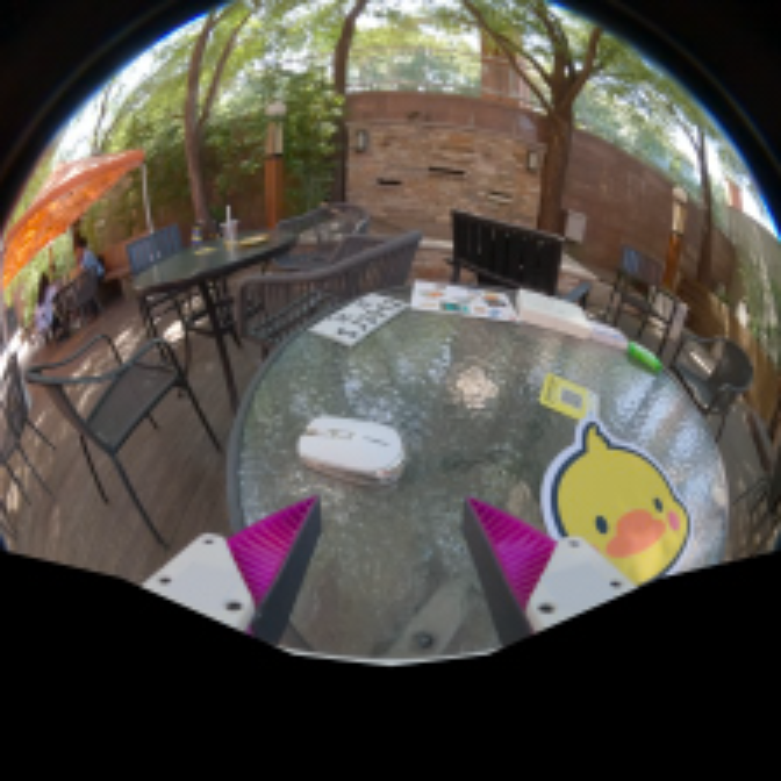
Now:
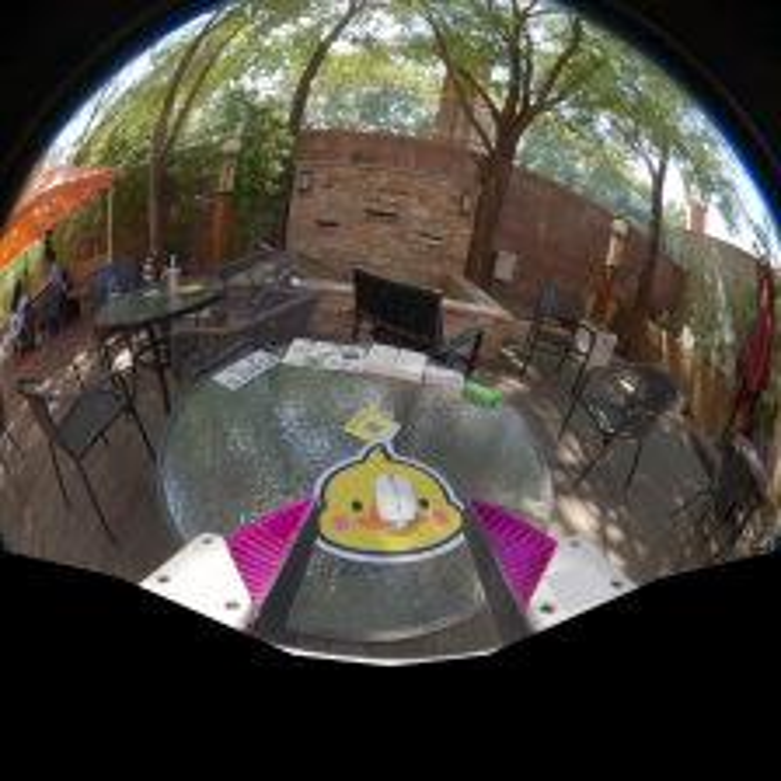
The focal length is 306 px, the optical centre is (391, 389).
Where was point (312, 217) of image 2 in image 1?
[372, 176]
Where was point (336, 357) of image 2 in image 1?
[478, 303]
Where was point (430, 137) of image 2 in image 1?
[483, 97]
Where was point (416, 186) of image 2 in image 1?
[479, 143]
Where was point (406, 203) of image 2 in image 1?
[470, 161]
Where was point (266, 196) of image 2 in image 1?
[321, 157]
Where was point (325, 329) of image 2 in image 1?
hidden
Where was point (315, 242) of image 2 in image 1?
[378, 201]
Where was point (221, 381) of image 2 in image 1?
[327, 333]
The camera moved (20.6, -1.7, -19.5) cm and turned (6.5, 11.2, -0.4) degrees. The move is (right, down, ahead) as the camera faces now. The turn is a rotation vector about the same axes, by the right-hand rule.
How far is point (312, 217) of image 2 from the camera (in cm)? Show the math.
Match in image 1: (372, 176)
Lens distortion: too large to triangulate
Estimated depth ≈ 366.3 cm
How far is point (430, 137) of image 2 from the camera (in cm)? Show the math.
Match in image 1: (483, 97)
Lens distortion: too large to triangulate
Estimated depth ≈ 317.4 cm
